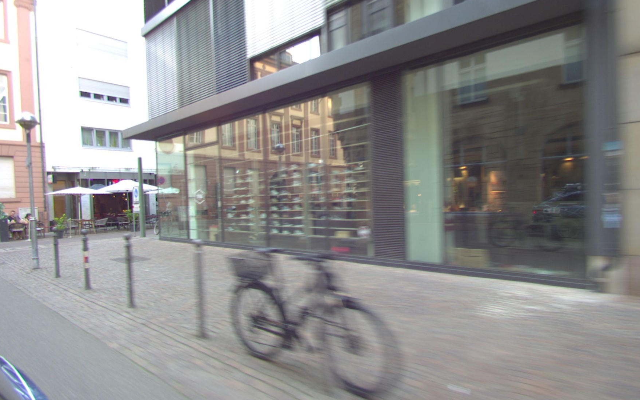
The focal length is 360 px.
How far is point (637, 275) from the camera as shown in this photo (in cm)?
476

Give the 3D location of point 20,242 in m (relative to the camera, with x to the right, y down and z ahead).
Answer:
(-13.67, 1.88, 16.25)

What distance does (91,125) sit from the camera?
21845 millimetres

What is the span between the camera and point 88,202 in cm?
2164

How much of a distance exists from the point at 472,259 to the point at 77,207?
2303cm

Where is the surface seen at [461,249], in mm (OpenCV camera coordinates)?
(2423, 827, 6265)

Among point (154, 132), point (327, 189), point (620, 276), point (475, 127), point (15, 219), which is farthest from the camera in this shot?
point (15, 219)

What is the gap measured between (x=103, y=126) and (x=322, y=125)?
19.9 metres

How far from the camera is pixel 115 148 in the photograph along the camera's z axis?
2306 cm

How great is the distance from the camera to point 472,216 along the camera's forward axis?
607cm

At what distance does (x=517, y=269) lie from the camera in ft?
19.2

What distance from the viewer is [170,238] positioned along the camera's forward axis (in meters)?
12.9

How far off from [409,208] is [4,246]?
16.4 metres

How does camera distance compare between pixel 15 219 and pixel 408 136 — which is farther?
pixel 15 219

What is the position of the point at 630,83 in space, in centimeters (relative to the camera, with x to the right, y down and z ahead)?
(398, -145, 476)

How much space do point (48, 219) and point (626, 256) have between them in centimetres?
2454

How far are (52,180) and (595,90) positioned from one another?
23.2 m

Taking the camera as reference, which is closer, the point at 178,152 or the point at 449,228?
the point at 449,228

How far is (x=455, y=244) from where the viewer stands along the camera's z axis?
20.6 ft

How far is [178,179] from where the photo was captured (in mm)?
26078

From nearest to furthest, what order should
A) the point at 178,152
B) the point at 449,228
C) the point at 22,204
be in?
the point at 449,228
the point at 22,204
the point at 178,152

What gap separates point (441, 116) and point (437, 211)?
170 centimetres

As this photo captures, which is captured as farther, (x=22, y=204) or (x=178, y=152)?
(x=178, y=152)
